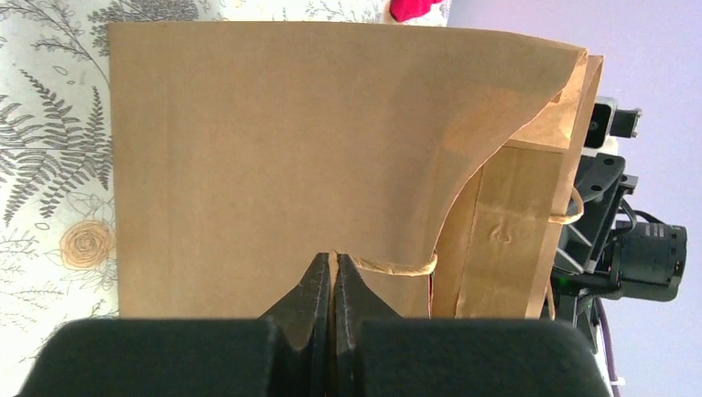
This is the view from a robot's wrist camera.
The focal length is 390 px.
[request] Can you tell me whether the point at [251, 245] or the point at [506, 308] is closer to the camera?
[reply] The point at [251, 245] and the point at [506, 308] differ in depth, and the closer of them is the point at [251, 245].
[request] Order the point at [297, 36] and the point at [531, 232] by distance to the camera: which is closest?
[reply] Comparing how far the point at [297, 36] and the point at [531, 232] are from the camera, the nearer is the point at [297, 36].
[request] Which of these two is further from the camera: the point at [395, 144], the point at [207, 273]?
[reply] Of the two, the point at [395, 144] and the point at [207, 273], the farther is the point at [207, 273].
